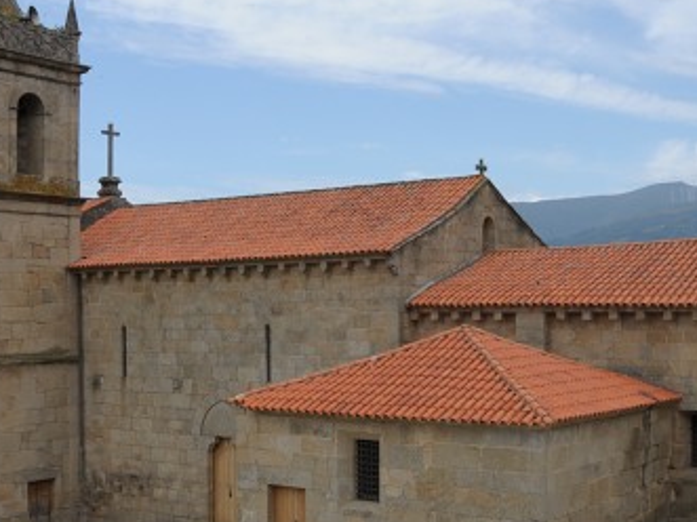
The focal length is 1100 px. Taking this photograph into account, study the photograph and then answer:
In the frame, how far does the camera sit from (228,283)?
912 inches

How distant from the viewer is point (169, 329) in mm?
24111

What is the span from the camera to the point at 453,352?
59.0 feet

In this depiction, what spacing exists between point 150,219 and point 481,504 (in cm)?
1408

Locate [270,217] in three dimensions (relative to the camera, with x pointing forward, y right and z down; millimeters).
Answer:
(24837, -1756, -969)

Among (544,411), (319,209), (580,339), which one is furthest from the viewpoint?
(319,209)

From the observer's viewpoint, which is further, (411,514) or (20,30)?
(20,30)

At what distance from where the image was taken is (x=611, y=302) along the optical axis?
64.3 ft

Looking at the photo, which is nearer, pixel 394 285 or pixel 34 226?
pixel 394 285

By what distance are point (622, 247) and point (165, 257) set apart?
9.68 m

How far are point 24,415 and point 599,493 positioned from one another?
1336cm

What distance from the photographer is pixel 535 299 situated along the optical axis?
66.9 feet

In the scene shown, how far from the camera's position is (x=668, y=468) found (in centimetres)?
1896

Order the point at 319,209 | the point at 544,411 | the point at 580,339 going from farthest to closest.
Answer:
the point at 319,209 > the point at 580,339 > the point at 544,411

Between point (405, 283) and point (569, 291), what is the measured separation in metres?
3.13

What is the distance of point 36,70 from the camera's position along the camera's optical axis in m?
24.9

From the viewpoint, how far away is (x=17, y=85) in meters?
24.6

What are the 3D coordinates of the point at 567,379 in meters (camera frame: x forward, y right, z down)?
(17.71, 3.54, 1.92)

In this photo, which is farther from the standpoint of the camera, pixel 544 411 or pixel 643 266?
pixel 643 266

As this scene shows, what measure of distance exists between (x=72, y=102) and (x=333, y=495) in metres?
12.9

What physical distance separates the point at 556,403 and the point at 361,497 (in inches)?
137

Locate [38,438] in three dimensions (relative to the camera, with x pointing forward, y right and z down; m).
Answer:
(24.54, -6.94, 3.99)

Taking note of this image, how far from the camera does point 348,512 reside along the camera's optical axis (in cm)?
1697
